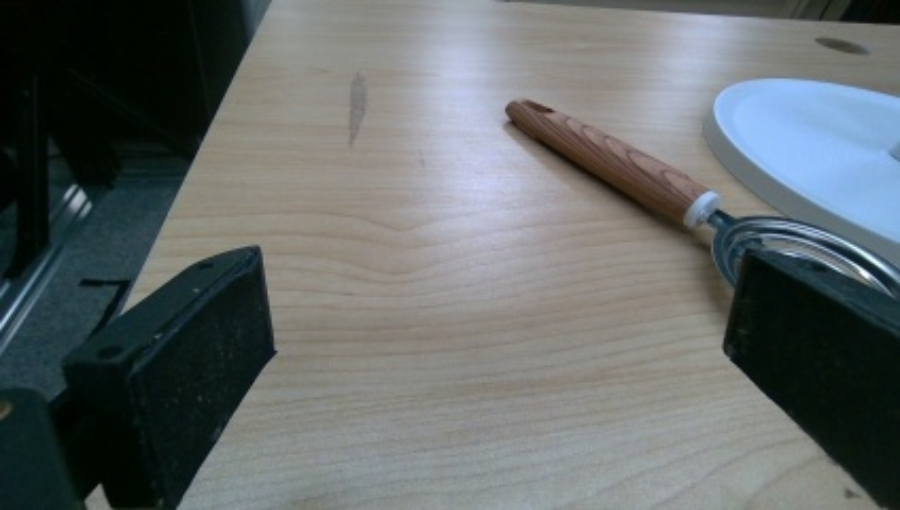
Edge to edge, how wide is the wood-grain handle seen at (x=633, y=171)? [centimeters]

1.9 centimeters

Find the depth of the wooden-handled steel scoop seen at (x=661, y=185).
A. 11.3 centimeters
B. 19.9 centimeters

B.

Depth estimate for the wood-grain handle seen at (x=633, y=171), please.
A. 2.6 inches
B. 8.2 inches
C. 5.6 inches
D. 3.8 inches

B.

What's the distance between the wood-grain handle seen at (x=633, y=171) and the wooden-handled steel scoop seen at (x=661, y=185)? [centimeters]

1.5 centimeters

